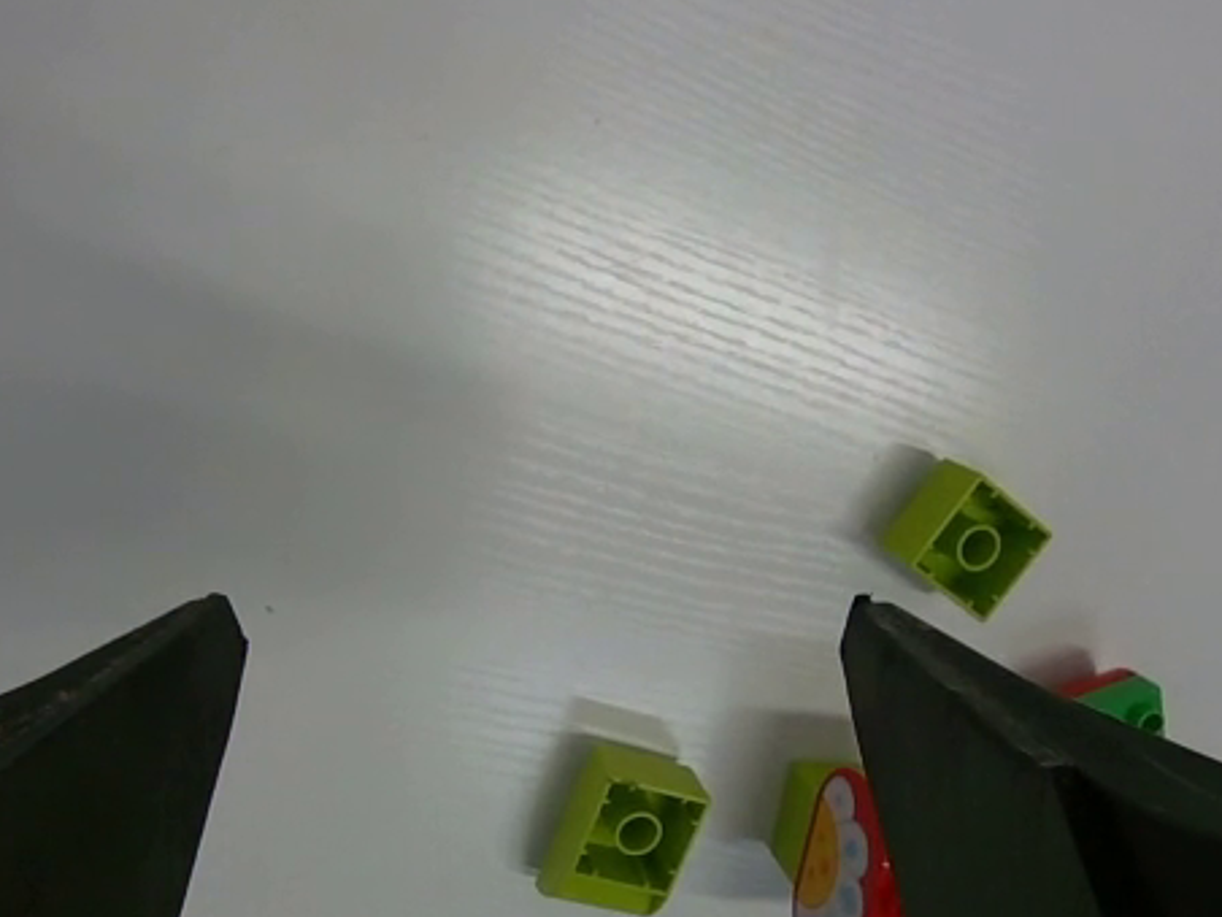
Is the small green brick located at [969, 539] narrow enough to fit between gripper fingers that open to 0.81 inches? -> no
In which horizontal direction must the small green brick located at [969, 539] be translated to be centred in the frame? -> left
